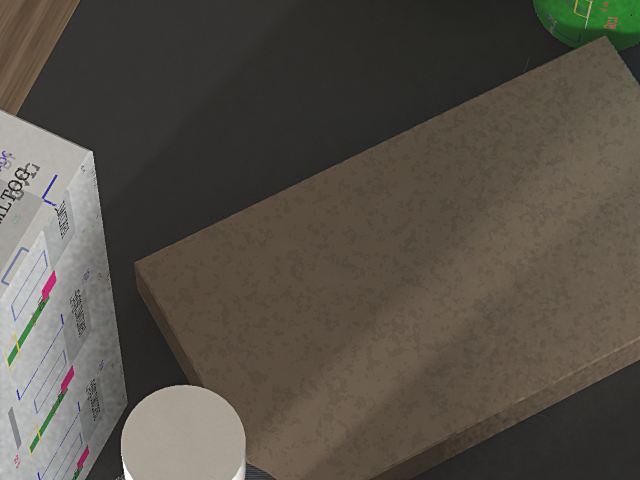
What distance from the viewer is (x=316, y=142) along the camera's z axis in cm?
96.1

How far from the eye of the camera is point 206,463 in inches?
23.18

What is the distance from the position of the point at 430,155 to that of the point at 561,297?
0.245ft

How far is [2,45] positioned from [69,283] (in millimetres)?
1015

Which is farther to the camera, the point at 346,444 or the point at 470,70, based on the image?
the point at 470,70

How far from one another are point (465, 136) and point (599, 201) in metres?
0.06

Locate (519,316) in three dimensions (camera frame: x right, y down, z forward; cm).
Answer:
(7.3, 2.8, 90.4)

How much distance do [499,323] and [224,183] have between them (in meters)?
0.13

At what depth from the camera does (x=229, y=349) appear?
0.90 m

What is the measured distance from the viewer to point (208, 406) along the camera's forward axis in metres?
0.59

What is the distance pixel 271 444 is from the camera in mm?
881

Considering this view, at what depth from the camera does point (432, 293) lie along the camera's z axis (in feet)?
2.98

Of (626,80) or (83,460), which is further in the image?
(626,80)

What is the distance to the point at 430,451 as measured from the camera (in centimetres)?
88.7

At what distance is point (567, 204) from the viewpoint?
923 millimetres

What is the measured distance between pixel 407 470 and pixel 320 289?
0.07 meters

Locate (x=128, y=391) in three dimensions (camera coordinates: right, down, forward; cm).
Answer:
(-7.1, 5.6, 91.7)

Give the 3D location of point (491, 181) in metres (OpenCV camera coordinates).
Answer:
(0.065, -0.022, 0.926)

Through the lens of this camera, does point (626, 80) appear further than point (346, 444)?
Yes

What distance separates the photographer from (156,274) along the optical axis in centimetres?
90.8

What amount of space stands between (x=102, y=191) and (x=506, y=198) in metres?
0.16
